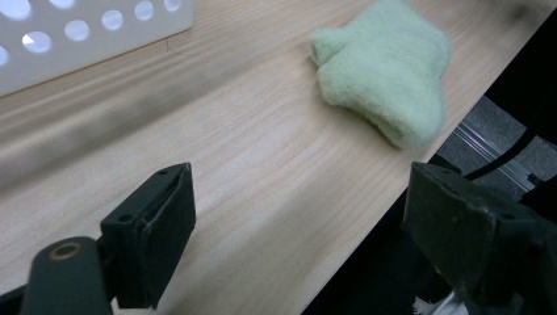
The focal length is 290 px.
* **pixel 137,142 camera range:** 12.4 cm.
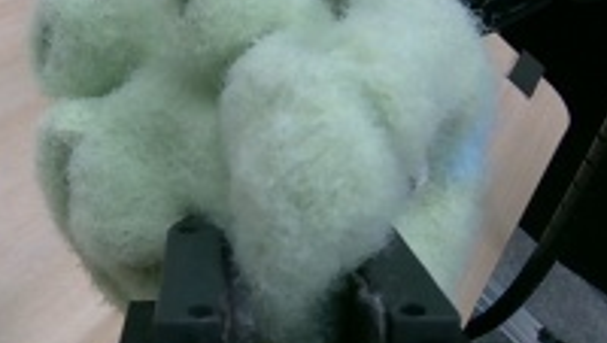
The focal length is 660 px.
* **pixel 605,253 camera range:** 133.3 cm.
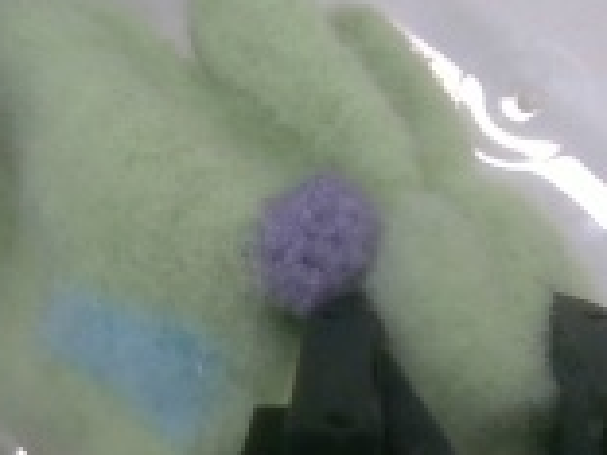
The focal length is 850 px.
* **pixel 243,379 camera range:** 8.9 cm.
